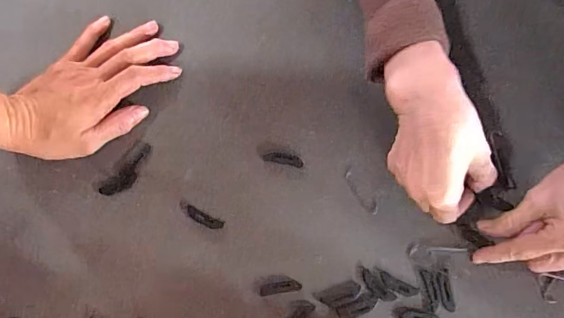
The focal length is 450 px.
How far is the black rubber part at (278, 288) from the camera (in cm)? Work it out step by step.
Opposite edges: (259, 290), (301, 284)
Actual size ≈ 3.6 cm
Size in the image = √((301 − 259)² + (290 − 284)²) = 42 px
Distance from the camera = focal length × actual size ÷ size in the image = 450 × 3.6 ÷ 42 = 38.6 cm
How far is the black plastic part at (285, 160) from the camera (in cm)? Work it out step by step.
Opposite edges: (263, 155), (304, 164)
Actual size ≈ 3.8 cm
Size in the image = √((304 − 263)² + (164 − 155)²) = 42 px
Distance from the camera = focal length × actual size ÷ size in the image = 450 × 3.8 ÷ 42 = 40.7 cm
